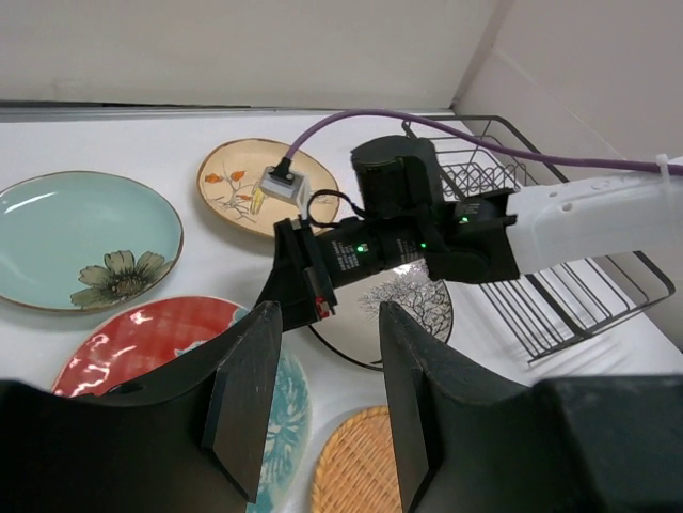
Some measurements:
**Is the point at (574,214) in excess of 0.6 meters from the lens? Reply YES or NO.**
NO

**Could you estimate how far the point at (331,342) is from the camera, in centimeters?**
47.0 centimeters

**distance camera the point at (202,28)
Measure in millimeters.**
599 millimeters

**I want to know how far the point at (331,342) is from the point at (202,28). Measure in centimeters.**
48.7 centimeters

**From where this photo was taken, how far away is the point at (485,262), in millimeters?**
350 millimeters

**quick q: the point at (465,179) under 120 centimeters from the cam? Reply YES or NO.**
YES

